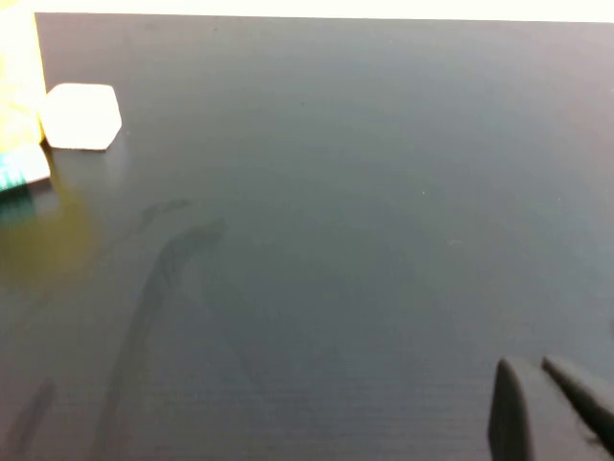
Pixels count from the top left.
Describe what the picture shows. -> A mostly empty, dark, slightly shiny tabletop has a white angular object, a yellow object and a white-and-teal object at its upper left, with dark gripper tips showing at the lower right.
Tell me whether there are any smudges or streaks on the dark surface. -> Yes, there are darker streaks on the left side of the surface.
Give the depth of the spot at pixel <269, 304> relative to the camera. -> 25.3 cm
Tell me the distance between the camera and the point seen at <18, 68>. -> 30.6 cm
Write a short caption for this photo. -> Mostly bare dark tabletop with bright objects at left
